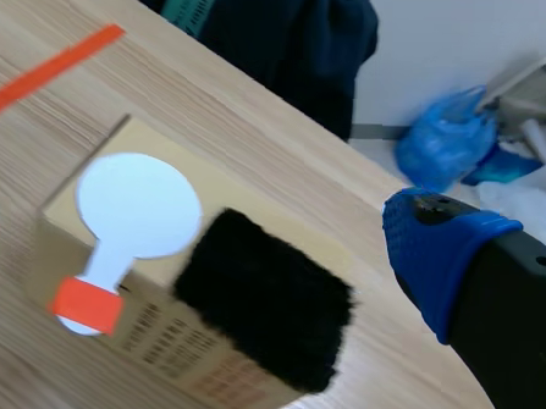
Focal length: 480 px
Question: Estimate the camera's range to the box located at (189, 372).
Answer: Around 0.293 meters.

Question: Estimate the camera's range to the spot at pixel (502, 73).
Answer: Around 1.832 meters.

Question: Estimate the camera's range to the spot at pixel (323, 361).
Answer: Around 0.251 meters.

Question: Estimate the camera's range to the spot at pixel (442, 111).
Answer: Around 1.881 meters.

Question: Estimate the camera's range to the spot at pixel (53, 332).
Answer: Around 0.299 meters.

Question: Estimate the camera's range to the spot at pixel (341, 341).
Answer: Around 0.264 meters.

